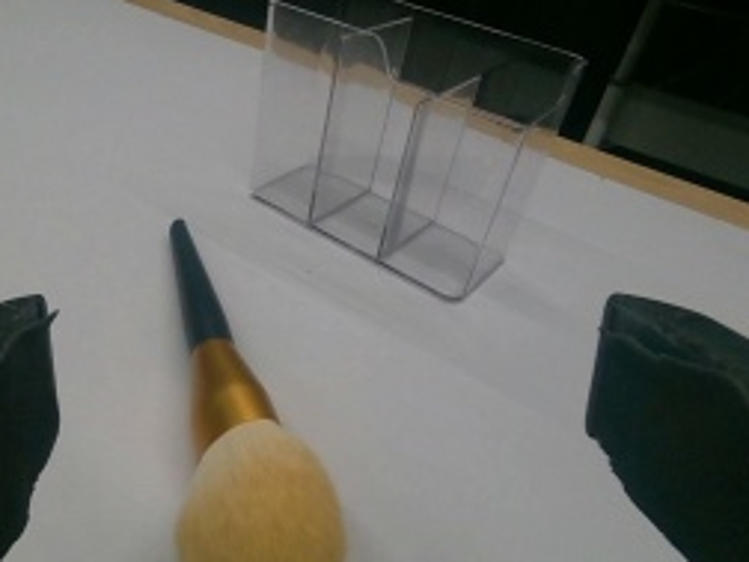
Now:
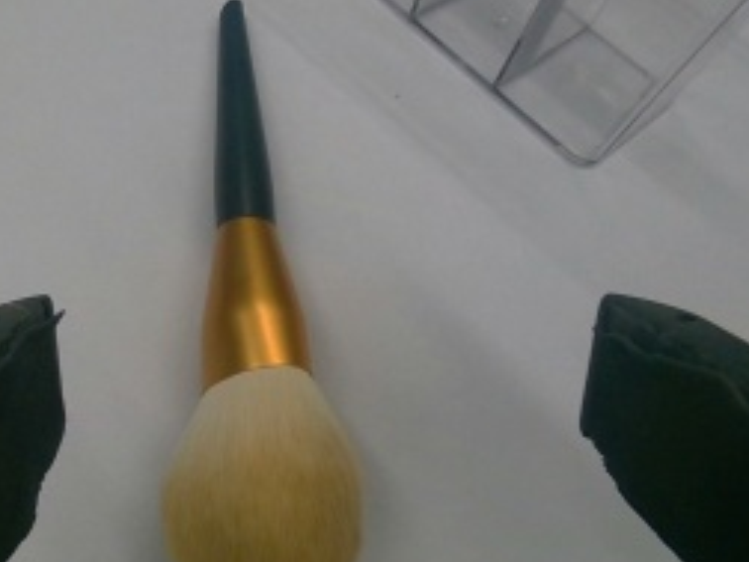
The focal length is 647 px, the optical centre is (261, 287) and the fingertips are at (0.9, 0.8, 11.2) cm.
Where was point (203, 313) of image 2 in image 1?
[189, 409]
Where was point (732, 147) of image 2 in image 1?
[553, 288]
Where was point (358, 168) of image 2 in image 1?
[289, 315]
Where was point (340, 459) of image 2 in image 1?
[318, 466]
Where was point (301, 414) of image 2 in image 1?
[284, 439]
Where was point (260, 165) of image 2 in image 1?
[217, 309]
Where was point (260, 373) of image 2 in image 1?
[244, 424]
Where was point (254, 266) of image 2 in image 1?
[226, 366]
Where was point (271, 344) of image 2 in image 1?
[249, 410]
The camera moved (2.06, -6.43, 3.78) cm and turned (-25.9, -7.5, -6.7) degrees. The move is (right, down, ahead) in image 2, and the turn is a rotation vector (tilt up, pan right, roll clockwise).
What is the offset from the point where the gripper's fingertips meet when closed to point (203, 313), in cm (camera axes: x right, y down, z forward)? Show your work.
Same point in image 1: (189, 409)
Lens distortion: small
Without the rotation = (189, 409) rotated by (25.9, 7.5, 6.7) degrees = (278, 107)
Disparity in y = 107 − 313 = -206 px
Pixels from centre = 107 − 287 = -180 px
Depth = (focal length × move down − pixels from centre × move ahead) ÷ disparity = (647 × (-6.43) − (-180) × 3.78) ÷ (-206) = (-4160.21 − (-680.4)) ÷ (-206) = -3479.81 ÷ (-206) = 16.9 cm
Right of the camera = (x − centre x) × depth ÷ focal length = (203 − 261) × 16.9 ÷ 647 = -1.5 cm
Down from the camera = (y − centre y) × depth ÷ focal length = (313 − 287) × 16.9 ÷ 647 = 0.7 cm
Offset = (right, down, depth) − fingertips = (-1.5, 0.7, 16.9) − (0.9, 0.8, 11.2) = (-2.4, -0.1, 5.7) cm
Between the fingers? no
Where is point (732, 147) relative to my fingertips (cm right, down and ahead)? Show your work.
Same point in image 1: (553, 288)
Lens distortion: small
Without the rotation = (553, 288) rotated by (25.9, 7.5, 6.7) degrees = (716, 11)
Disparity in y = 11 − 147 = -136 px
Pixels from centre = 11 − 287 = -276 px
Depth = (focal length × move down − pixels from centre × move ahead) ÷ disparity = (647 × (-6.43) − (-276) × 3.78) ÷ (-136) = (-4160.21 − (-1043.28)) ÷ (-136) = -3116.93 ÷ (-136) = 22.9 cm
Right of the camera ≈ 16.9 cm
Down from the camera ≈ -5.0 cm
Offset = (right, down, depth) − fingertips = (16.9, -5.0, 22.9) − (0.9, 0.8, 11.2) = (16.0, -5.8, 11.7) cm
Between the fingers? no
